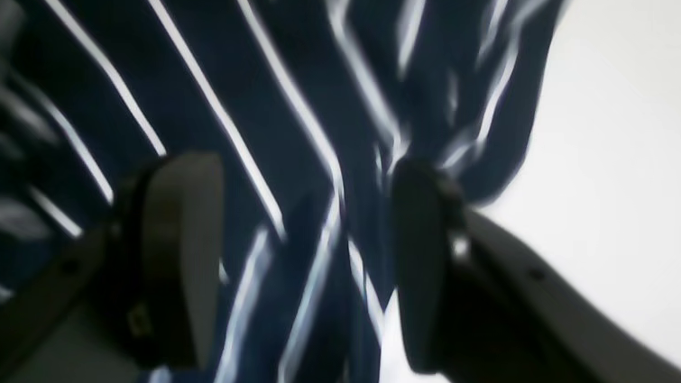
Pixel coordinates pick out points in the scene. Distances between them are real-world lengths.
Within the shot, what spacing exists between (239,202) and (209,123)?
32 millimetres

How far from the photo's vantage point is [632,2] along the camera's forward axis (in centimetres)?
21.2

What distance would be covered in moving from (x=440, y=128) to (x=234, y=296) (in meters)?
0.108

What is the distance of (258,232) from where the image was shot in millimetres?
196

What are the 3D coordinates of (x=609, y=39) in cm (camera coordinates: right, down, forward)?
(10.7, -6.0, 21.3)

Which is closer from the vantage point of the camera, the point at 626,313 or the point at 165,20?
the point at 165,20

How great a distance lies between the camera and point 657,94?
22.4cm

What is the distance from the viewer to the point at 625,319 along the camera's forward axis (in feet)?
0.808

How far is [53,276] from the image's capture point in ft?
0.242

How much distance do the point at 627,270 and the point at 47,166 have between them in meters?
0.255

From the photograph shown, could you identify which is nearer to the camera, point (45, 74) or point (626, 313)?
point (45, 74)

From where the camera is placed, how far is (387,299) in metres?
0.213

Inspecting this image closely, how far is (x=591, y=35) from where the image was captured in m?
0.212

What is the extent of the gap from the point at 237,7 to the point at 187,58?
25 millimetres

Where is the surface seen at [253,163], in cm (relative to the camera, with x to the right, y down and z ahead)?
(-3.4, -1.0, 19.1)

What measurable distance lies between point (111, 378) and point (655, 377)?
0.080 m

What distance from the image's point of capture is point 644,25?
0.708 ft

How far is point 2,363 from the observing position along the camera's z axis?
2.17 inches

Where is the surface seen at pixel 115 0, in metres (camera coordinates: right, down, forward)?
(-0.077, -0.065, 0.169)

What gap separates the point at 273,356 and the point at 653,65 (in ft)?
0.658
